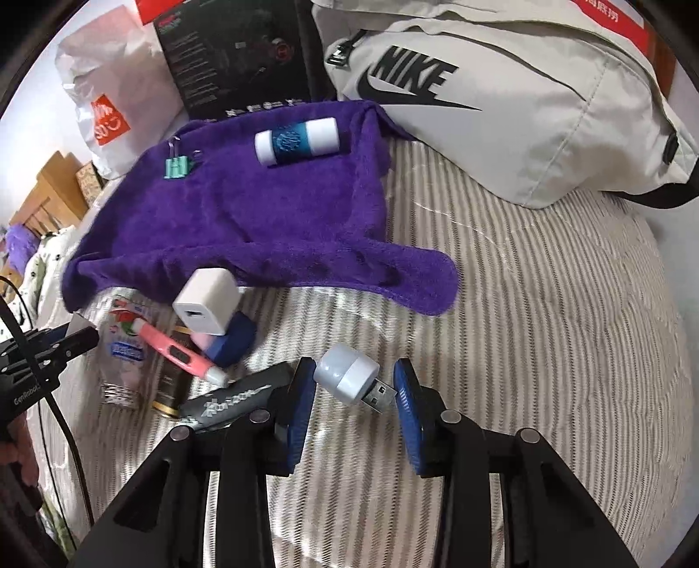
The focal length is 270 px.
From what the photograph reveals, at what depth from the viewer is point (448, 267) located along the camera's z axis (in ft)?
0.44

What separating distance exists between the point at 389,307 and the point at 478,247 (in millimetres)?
82

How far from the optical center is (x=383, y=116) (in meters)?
0.22

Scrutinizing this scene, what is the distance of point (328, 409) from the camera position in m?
0.14

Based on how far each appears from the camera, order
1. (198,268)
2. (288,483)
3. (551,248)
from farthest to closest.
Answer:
(551,248) > (198,268) > (288,483)

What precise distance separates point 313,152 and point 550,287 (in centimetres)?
22.8

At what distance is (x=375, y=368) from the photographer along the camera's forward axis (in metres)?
0.11

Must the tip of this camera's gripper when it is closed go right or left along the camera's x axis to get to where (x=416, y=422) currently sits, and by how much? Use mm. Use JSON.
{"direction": "right", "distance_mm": 17}

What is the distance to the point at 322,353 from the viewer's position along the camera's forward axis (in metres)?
0.15

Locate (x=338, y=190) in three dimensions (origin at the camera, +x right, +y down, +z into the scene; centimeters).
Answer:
(-1.4, -8.6, 20.5)

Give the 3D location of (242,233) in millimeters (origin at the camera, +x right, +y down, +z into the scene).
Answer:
(-88, -50, 193)

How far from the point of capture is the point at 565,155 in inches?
4.99

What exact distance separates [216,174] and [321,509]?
0.31 meters

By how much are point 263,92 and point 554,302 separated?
411 millimetres

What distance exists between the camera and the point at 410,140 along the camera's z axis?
0.806 feet

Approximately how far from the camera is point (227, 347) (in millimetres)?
141

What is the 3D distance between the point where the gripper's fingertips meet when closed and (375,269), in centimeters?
5.3

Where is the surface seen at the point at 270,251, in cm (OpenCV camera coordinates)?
(-4.6, -2.5, 14.1)

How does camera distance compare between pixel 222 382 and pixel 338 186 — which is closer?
pixel 222 382

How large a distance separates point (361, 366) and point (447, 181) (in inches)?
7.23

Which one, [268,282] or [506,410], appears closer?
[506,410]

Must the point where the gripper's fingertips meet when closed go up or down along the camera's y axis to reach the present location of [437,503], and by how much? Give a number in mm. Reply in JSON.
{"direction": "down", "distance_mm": 72}

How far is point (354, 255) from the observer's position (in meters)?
0.14

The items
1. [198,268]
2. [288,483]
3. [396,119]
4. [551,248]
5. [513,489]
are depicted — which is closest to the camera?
[513,489]

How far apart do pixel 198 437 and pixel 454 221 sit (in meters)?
0.20

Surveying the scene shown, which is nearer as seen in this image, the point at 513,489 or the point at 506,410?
the point at 513,489

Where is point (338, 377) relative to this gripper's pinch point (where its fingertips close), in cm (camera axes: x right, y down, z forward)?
(-0.8, -0.3, -2.2)
